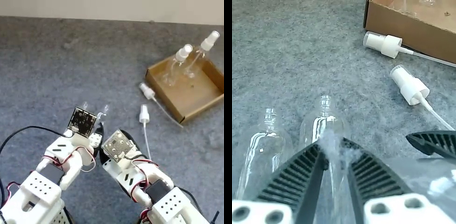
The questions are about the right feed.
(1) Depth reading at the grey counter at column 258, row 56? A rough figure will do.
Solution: around 24 cm
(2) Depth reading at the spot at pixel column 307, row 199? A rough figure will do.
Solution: around 9 cm
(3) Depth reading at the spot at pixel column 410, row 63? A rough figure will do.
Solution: around 24 cm
